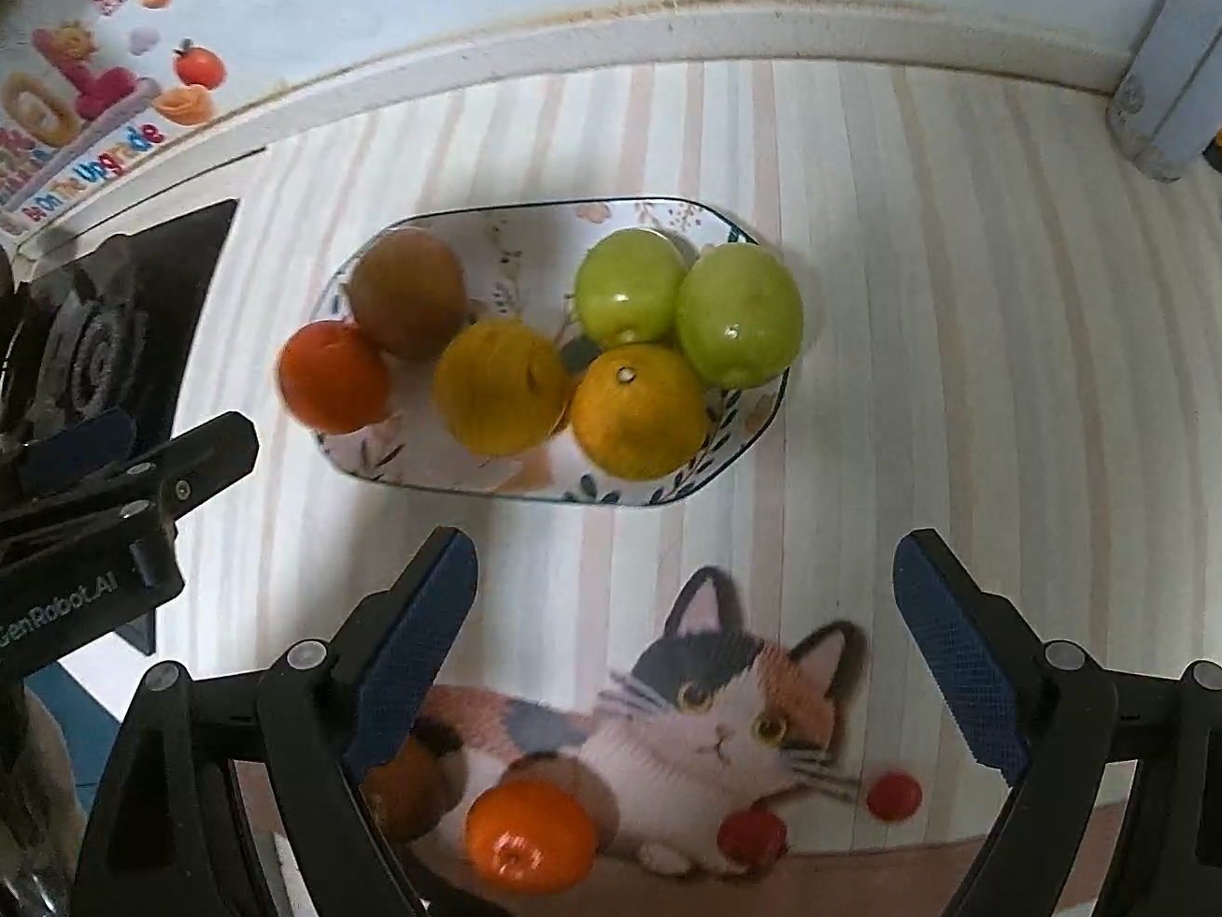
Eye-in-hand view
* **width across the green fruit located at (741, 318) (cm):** 5.2
